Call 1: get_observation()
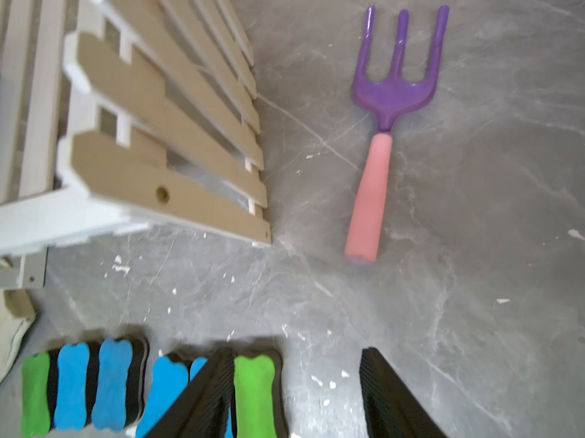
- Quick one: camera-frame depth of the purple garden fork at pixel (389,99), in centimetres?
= 22.0
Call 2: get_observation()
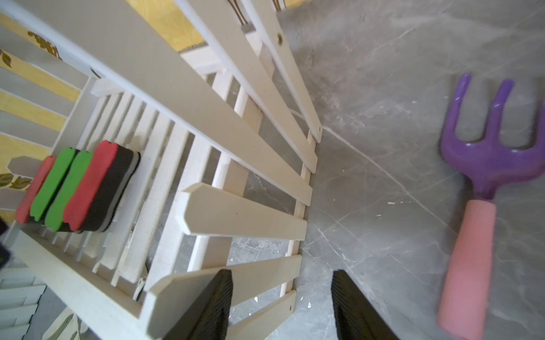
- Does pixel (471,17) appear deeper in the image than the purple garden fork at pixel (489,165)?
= Yes.
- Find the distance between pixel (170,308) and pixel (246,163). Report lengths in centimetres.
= 7.1
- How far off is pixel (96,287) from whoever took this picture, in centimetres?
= 13.0
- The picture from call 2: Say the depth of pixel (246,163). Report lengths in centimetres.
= 11.1
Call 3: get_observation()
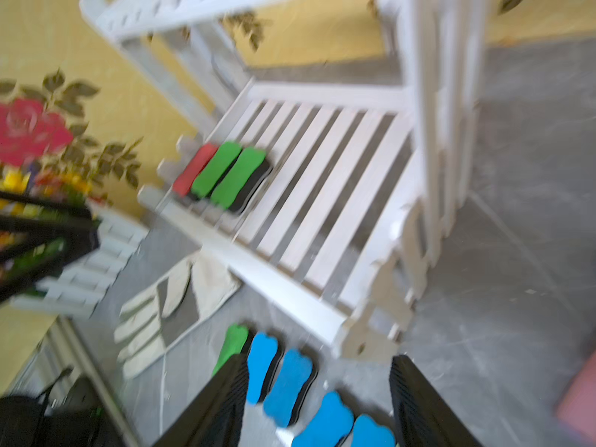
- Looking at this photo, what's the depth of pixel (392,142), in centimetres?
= 22.1
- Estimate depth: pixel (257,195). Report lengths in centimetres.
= 27.7
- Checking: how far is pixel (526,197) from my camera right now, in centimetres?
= 26.9
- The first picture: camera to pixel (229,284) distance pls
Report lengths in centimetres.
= 23.6
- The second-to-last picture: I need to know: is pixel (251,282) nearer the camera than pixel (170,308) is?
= No.
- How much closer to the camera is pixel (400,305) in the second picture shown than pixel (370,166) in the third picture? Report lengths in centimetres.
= 4.9
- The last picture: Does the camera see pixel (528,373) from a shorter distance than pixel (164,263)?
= Yes.
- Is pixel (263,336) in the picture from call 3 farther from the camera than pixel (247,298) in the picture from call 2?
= Yes.
